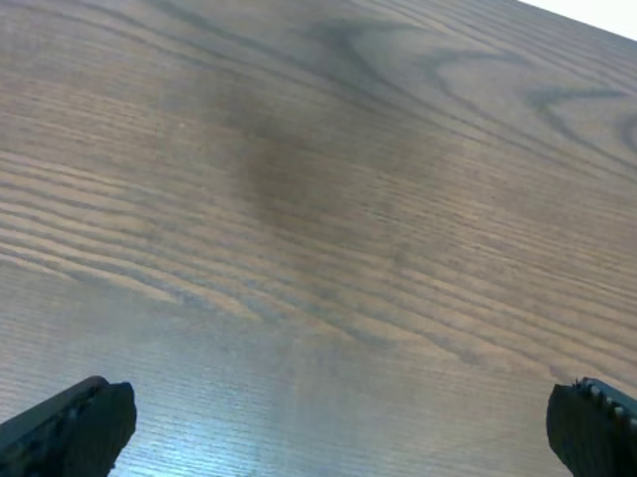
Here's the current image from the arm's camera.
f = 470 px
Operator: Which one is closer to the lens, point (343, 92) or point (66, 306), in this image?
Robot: point (66, 306)
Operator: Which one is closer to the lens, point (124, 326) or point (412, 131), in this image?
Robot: point (124, 326)
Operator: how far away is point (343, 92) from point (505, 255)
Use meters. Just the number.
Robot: 0.198
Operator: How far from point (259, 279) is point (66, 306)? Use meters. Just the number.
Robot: 0.137
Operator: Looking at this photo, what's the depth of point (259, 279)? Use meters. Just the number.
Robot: 0.365
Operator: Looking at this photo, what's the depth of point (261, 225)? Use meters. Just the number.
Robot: 0.373
